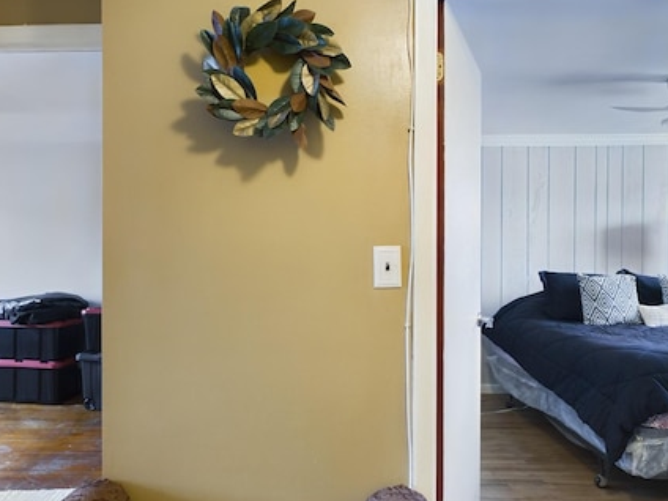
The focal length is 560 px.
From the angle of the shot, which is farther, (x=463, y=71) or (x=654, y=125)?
(x=654, y=125)

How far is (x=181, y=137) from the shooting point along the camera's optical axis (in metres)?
1.78

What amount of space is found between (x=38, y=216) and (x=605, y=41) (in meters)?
4.71

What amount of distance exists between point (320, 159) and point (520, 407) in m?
3.44

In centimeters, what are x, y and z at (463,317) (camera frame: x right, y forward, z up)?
(48, 211, -25)

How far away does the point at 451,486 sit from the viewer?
193cm

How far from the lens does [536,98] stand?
405cm

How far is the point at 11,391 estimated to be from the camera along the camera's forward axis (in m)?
4.50

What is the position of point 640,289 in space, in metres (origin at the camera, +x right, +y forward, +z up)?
(2.44, 4.68, -0.31)

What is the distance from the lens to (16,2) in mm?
2218

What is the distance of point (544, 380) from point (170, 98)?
9.63 ft

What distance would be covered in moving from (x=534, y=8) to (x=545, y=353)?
7.01 feet

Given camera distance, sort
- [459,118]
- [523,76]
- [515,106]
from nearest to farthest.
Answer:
1. [459,118]
2. [523,76]
3. [515,106]

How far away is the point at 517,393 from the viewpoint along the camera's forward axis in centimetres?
429

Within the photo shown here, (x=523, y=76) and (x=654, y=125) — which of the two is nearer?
(x=523, y=76)

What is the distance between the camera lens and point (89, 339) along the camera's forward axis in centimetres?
440

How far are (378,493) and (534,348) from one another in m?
2.51

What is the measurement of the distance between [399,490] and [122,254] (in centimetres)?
114

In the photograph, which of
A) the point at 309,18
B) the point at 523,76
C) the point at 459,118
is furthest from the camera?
the point at 523,76

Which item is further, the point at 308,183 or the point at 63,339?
the point at 63,339

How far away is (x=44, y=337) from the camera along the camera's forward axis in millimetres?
4503

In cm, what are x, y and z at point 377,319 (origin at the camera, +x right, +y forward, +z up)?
(13, 179, -22)

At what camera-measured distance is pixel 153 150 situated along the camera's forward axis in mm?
1783
